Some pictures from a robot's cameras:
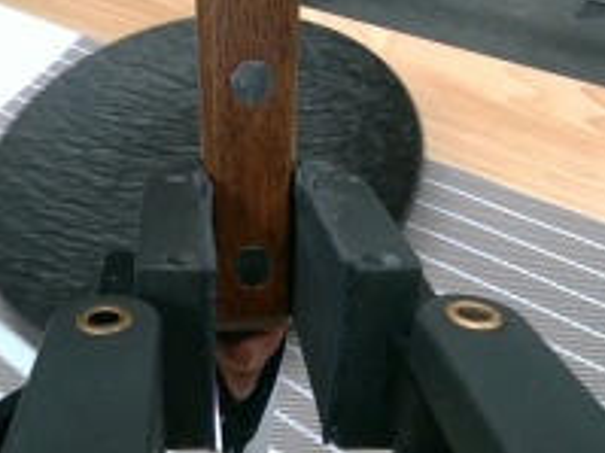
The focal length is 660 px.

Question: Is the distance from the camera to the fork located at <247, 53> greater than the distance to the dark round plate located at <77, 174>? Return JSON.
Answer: {"result": false}

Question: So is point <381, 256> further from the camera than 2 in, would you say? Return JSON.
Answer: {"result": true}

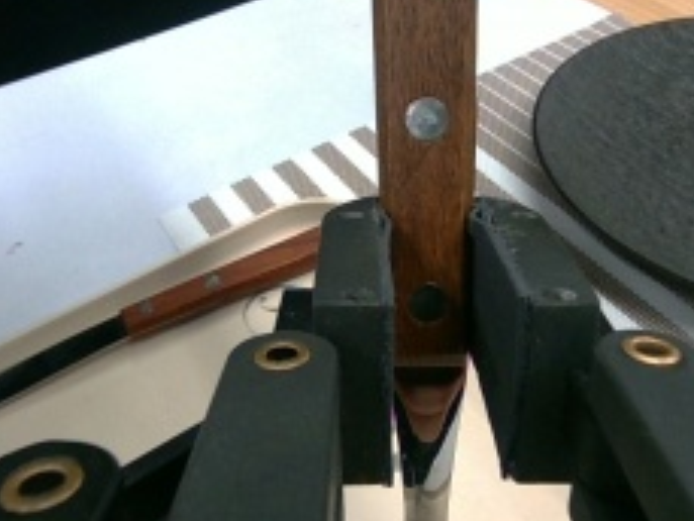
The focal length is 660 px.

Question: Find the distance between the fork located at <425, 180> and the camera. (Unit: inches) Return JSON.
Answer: {"result_in": 3.4}

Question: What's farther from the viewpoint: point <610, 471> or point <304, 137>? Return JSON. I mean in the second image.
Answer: {"result": "point <304, 137>"}

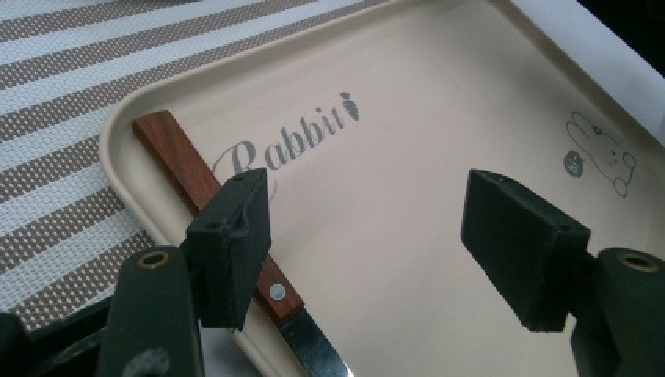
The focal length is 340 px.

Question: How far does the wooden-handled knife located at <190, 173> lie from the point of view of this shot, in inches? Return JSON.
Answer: {"result_in": 5.3}

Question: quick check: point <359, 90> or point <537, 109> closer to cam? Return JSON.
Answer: {"result": "point <359, 90>"}

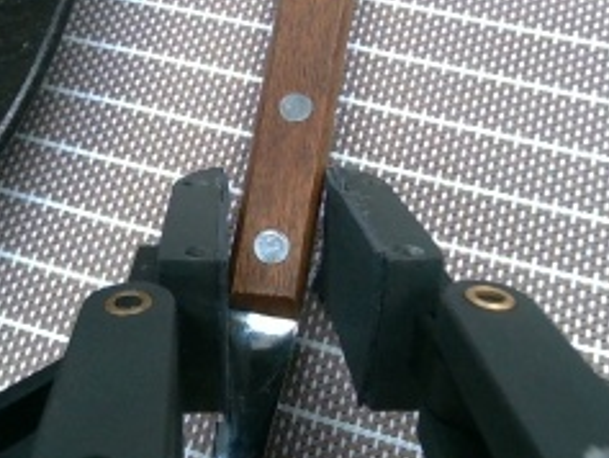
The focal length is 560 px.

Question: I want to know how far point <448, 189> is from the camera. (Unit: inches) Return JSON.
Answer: {"result_in": 4.6}

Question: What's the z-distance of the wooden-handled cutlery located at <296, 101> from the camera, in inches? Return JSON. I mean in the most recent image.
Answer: {"result_in": 3.9}

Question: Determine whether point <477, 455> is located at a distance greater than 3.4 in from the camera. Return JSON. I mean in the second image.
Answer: {"result": true}

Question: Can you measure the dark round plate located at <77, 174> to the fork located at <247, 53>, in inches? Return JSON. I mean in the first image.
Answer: {"result_in": 10.0}

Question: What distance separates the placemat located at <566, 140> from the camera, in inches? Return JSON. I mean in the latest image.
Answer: {"result_in": 4.7}

